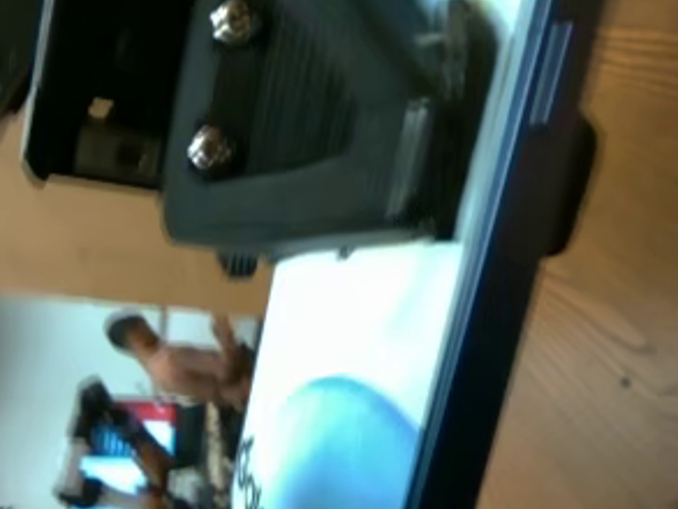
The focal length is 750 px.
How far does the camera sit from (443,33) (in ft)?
0.259

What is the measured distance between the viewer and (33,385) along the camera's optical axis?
3.957m

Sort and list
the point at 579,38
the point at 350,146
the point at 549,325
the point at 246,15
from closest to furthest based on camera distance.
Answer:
the point at 579,38, the point at 350,146, the point at 246,15, the point at 549,325

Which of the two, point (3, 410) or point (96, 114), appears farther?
point (3, 410)

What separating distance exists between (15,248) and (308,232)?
82.9 centimetres

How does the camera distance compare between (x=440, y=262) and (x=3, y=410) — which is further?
(x=3, y=410)

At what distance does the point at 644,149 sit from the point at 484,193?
0.394 metres

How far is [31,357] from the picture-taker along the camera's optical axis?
12.959 feet

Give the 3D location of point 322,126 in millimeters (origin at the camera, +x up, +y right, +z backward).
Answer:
(17, -2, -100)

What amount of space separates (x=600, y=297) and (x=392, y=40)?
0.411 metres

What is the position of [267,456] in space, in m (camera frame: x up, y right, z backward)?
(-0.035, -0.012, -0.133)

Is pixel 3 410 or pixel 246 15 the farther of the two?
pixel 3 410

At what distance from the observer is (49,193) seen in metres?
0.844

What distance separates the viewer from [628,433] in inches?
16.64

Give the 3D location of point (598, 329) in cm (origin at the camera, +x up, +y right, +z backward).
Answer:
(-4.6, 16.0, -46.2)

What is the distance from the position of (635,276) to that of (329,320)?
36.1 centimetres

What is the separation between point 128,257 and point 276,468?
77.9cm

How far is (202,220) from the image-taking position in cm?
12.5

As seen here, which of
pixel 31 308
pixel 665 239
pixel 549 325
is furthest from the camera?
pixel 31 308

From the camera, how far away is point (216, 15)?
11.8 cm

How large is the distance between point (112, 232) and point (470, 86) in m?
0.835

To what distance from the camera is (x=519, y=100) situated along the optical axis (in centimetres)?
6.9

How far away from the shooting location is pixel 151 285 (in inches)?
34.60
